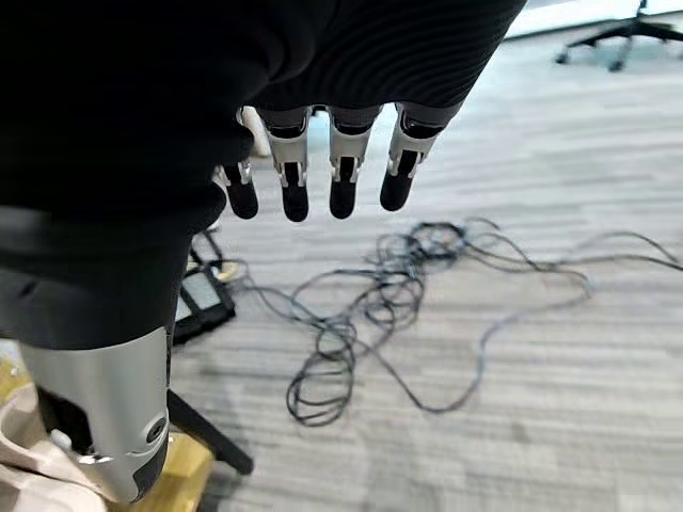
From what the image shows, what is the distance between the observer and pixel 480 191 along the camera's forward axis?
92.7 centimetres

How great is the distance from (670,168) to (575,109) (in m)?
0.432

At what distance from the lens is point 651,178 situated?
0.800 metres

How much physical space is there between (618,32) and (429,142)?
7.265ft

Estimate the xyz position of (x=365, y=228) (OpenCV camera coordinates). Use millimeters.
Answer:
(116, -123, 944)

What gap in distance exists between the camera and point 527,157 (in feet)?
3.258

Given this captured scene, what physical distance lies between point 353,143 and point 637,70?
5.758 feet

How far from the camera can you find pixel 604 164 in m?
0.882

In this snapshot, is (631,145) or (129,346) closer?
(129,346)

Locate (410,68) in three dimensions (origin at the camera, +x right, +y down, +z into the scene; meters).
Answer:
(0.020, -0.047, 0.078)

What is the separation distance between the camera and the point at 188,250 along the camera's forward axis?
0.066 metres

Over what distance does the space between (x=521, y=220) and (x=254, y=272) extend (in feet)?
2.246

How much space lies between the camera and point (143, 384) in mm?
68

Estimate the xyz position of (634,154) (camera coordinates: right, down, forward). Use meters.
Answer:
(0.822, -0.314, 0.885)

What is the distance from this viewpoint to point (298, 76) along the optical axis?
7.9cm

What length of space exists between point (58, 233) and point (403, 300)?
2.353 ft

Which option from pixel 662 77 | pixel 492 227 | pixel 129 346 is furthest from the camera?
pixel 662 77

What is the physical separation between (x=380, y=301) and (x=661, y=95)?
1206 mm

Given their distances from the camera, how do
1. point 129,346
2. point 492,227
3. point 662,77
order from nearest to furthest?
point 129,346
point 492,227
point 662,77

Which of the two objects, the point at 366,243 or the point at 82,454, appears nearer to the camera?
the point at 82,454

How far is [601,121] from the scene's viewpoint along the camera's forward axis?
104.3cm

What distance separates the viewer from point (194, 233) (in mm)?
63

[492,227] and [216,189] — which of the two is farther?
[492,227]
